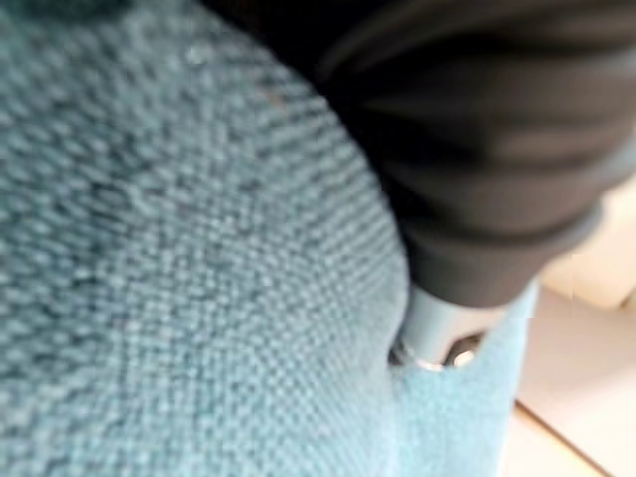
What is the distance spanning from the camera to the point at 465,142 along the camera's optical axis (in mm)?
54

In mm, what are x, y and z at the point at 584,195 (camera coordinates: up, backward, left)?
(12, -60, -50)

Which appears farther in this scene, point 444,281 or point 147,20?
point 444,281

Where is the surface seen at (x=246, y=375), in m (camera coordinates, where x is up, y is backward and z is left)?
(-0.021, -0.055, 0.014)

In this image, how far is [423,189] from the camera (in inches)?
2.45

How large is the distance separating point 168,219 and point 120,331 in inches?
0.69

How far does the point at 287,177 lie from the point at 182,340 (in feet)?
0.11

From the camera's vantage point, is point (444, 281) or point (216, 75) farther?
point (444, 281)

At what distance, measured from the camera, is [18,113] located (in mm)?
40

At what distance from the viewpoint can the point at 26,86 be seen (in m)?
0.04

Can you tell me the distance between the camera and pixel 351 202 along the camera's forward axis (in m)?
0.06

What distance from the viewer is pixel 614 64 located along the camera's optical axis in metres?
0.04

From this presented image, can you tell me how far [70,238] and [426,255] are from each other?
0.07 meters

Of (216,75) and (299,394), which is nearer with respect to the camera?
(216,75)

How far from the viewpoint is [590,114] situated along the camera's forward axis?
1.87 inches

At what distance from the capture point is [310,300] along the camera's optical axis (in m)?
0.06

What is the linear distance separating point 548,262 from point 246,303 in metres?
0.07

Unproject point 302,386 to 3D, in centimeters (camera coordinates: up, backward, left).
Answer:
(-3.2, -7.7, 0.5)

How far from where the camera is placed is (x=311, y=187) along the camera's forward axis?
0.06m

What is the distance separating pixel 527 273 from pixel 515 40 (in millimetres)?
51
